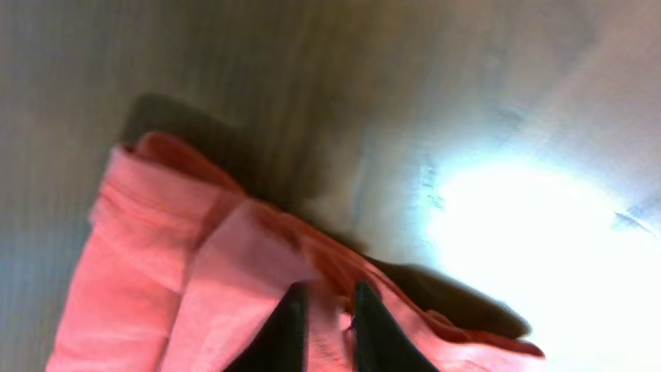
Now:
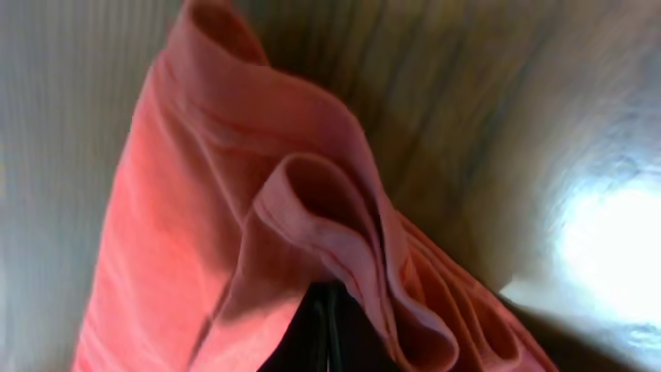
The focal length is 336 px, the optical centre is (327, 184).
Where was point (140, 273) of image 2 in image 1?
out of view
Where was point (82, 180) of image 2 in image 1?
[40, 324]
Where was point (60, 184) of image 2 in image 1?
[19, 326]
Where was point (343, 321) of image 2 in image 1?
on the gripper
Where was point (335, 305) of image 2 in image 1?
on the gripper
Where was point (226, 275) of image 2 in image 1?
out of view
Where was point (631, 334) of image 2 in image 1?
out of view
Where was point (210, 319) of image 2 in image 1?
out of view
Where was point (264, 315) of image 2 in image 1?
out of view
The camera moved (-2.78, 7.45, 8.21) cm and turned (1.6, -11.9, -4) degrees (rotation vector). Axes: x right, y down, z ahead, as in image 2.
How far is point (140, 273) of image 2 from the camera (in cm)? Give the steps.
Same point in image 1: out of view, so can't triangulate
Depth by eye ≈ 12.2 cm
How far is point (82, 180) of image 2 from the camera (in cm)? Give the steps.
Same point in image 1: (40, 324)
Lens distortion: small
Without the rotation = (40, 324) rotated by (-1.6, 11.9, 4) degrees = (134, 299)
Shift in y = 299 − 180 = 119 px
Pixels from centre = 299 − 184 = 115 px
Depth = (focal length × move down − pixels from centre × move ahead) / shift = (336 × 7.45 − 115 × 8.21) / 119 = (2503.2 − 944.15) / 119 = 1559.05 / 119 = 13.1 cm
